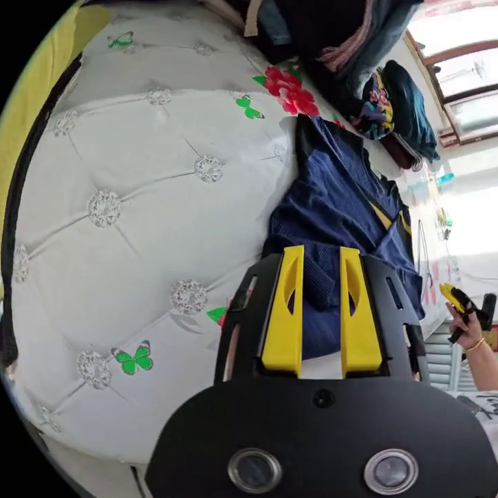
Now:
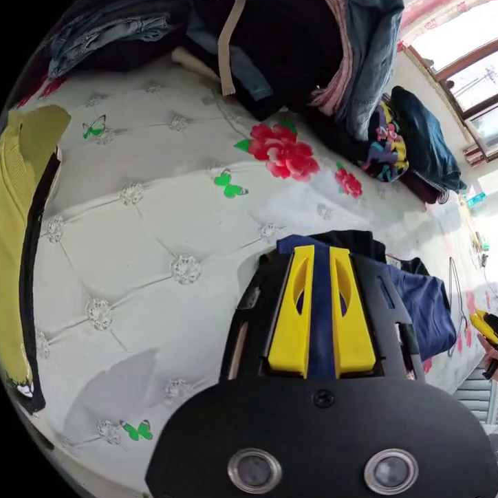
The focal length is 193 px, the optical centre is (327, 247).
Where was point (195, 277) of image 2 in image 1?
[218, 177]
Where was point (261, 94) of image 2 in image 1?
[280, 40]
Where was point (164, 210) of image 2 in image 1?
[190, 115]
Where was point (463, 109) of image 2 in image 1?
[445, 94]
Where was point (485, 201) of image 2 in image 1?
[452, 181]
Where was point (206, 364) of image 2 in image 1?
[224, 264]
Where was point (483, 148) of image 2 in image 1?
[458, 133]
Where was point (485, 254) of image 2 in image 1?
[449, 229]
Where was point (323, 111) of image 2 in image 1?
[328, 67]
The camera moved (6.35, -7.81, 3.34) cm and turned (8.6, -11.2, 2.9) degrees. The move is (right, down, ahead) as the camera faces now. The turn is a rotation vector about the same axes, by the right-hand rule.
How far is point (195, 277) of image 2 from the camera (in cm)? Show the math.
In image 1: (218, 177)
Lens distortion: too large to triangulate
Estimated depth ~ 19.0 cm
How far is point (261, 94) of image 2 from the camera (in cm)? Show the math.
In image 1: (280, 40)
Lens distortion: too large to triangulate
Estimated depth ~ 27.8 cm
